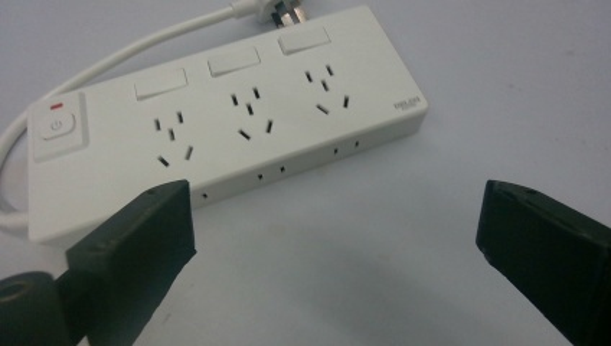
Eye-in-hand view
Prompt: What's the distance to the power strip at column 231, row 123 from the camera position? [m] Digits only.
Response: 0.169

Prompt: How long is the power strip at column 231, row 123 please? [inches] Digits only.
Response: 8.3

